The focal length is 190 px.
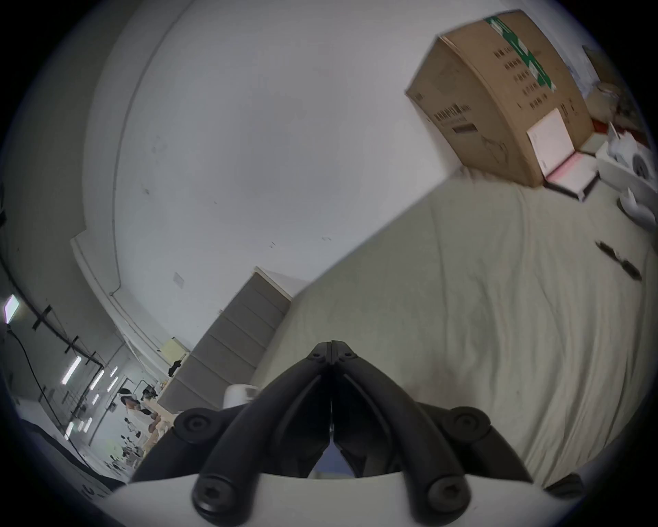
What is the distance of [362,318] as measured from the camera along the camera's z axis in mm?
620

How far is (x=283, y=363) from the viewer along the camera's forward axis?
0.793 m

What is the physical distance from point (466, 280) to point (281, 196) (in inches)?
42.55

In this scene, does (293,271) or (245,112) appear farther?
(293,271)

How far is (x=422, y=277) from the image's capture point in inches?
20.99

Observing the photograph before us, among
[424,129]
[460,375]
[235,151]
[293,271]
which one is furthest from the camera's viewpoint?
[293,271]

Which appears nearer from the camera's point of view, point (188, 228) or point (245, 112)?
point (245, 112)

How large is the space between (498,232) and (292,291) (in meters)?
1.403

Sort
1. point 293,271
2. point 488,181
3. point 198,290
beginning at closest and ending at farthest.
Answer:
point 488,181 < point 293,271 < point 198,290

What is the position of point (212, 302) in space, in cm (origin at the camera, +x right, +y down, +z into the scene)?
(-129.9, 43.4, 190.1)

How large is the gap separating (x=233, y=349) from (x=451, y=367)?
3.550ft

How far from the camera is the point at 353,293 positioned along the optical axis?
2.629 ft

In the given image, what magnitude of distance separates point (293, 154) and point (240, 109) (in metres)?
0.485

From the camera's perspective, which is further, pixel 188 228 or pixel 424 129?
pixel 188 228

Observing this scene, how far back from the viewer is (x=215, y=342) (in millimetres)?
912

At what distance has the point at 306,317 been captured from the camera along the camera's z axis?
0.987 meters

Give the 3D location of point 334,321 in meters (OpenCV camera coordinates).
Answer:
(0.024, 0.225, 0.742)

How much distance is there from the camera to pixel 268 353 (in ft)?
3.316

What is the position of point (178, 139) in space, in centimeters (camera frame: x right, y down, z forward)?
(-117.4, -97.1, 100.9)

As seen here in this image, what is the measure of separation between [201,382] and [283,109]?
5.026 ft

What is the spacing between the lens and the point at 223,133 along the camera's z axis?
0.968 m

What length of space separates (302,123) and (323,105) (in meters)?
0.156

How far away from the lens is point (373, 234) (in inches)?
45.45
